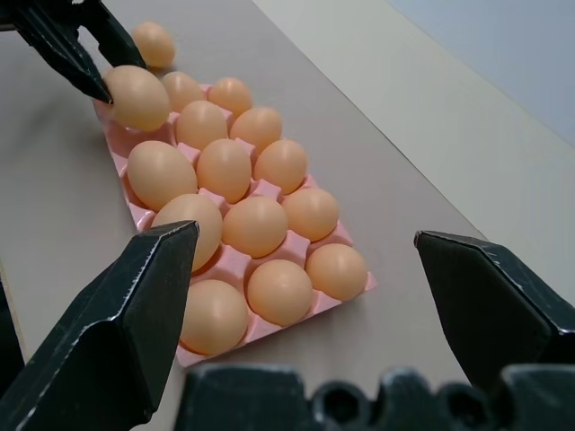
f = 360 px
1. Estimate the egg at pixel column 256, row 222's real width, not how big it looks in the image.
1.6 in.
